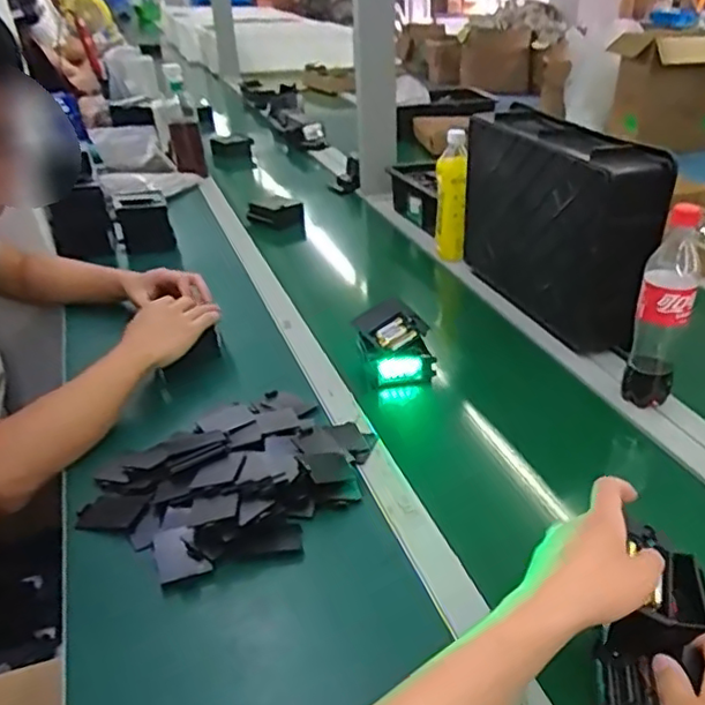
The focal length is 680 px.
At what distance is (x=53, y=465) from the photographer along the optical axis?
0.773 metres

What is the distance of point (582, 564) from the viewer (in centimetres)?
44.3

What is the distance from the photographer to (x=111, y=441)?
845mm

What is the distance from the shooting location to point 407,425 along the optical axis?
5.141ft

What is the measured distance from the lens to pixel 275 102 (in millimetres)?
2650

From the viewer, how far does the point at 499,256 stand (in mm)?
1139

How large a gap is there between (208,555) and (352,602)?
0.470ft

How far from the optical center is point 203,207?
1.705 meters

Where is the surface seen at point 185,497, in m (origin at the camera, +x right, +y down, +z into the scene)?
(-0.164, 0.146, 0.682)

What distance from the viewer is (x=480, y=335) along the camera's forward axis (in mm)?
1429

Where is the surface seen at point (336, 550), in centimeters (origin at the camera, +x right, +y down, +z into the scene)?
(-1.5, 19.0, 63.2)

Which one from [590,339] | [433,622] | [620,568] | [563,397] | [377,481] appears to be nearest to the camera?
[620,568]

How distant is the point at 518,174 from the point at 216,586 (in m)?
0.732

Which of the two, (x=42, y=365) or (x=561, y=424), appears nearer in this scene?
(x=42, y=365)

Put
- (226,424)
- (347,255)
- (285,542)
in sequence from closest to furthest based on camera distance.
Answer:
(285,542), (226,424), (347,255)

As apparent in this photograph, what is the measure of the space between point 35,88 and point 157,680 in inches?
24.52

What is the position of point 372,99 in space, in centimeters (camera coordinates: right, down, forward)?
(5.8, -59.3, 173.6)

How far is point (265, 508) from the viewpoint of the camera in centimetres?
65.3

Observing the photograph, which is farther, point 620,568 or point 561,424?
point 561,424

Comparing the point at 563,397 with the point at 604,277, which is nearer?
the point at 604,277

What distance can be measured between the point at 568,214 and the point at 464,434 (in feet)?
2.421

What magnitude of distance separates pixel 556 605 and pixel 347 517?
0.290 metres

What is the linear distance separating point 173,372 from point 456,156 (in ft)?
2.076
